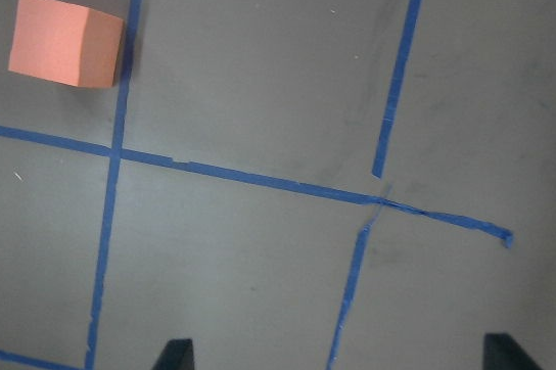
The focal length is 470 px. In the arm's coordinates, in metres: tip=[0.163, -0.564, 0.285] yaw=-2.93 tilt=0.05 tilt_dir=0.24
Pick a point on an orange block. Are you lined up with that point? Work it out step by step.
Orange block: at (65, 42)
Spot straight below the gripper: (332, 205)
Gap right in the picture ≈ -0.206 m
Gap up in the picture ≈ 0.146 m
Picture right, in the arm's axes = (cos(yaw), sin(yaw)) = (cos(-2.93), sin(-2.93)) = (-0.978, -0.210)
Picture up, in the arm's axes = (-sin(yaw), cos(yaw)) = (0.210, -0.978)
Move = gap right × picture right + gap up × picture up = -0.206 × (-0.978, -0.210) + 0.146 × (0.210, -0.978) = (0.232, -0.100) m
Goal = tip + move = (0.163, -0.564) + (0.232, -0.100) = (0.395, -0.664) m
Length of the move = √(0.232² + (-0.100)²) = 0.253 m
Lined up (within 0.02 m)? 0.253 ≥ 0.02, so no
